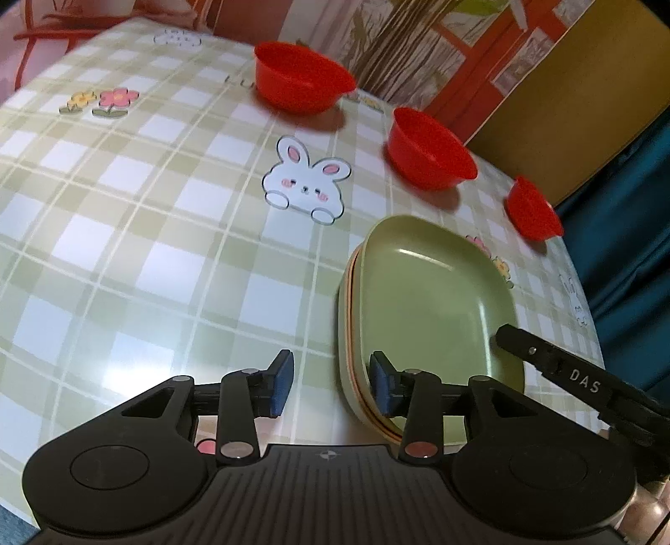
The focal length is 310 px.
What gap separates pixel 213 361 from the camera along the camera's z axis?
0.485 ft

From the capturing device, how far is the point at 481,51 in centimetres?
35.2

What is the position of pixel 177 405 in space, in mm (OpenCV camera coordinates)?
(-41, 33, 73)

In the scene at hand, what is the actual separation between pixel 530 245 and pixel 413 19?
38.1cm

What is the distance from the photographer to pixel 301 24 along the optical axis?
1.172 ft

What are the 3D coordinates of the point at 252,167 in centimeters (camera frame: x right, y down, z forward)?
(-6.0, -8.7, 22.7)

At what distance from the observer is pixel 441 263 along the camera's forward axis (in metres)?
0.239

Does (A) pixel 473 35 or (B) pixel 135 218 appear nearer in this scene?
(B) pixel 135 218

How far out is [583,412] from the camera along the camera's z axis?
269 mm

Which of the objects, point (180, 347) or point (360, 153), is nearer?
point (180, 347)

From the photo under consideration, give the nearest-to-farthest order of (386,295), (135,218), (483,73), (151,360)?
1. (151,360)
2. (135,218)
3. (386,295)
4. (483,73)

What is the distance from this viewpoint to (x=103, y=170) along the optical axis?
0.167 metres

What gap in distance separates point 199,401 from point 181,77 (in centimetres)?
31.9

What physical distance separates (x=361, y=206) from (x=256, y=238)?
10.2 centimetres

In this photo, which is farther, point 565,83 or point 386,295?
point 565,83

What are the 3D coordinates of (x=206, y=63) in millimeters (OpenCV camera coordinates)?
(-145, -253, 280)

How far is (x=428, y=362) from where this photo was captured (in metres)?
0.197

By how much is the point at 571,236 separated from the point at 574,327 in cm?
31.9

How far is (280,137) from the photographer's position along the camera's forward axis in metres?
0.261

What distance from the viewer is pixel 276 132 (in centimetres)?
26.3

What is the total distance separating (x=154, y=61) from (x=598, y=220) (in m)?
0.824

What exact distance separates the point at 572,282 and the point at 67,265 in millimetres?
669

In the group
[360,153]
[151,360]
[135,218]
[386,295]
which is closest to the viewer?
[151,360]
